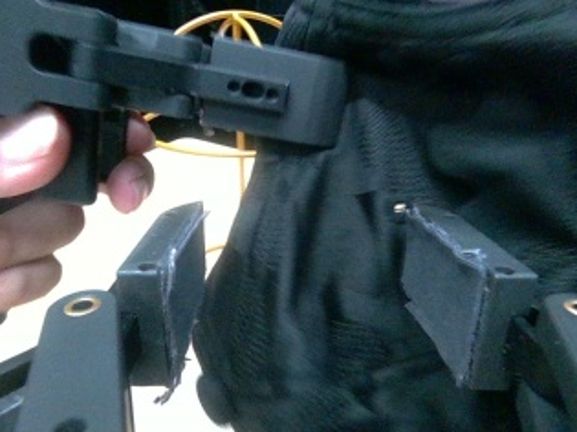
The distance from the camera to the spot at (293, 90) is one hundred five millimetres.
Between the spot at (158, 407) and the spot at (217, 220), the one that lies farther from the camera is the spot at (217, 220).
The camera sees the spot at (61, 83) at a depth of eighty millimetres.
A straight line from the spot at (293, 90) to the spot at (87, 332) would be seventy-six millimetres long.
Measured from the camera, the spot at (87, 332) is fifty-nine millimetres away.
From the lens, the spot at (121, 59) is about eighty-two millimetres away.
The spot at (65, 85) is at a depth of eighty millimetres.
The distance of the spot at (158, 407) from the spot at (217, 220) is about two hundred seventy-three millimetres.
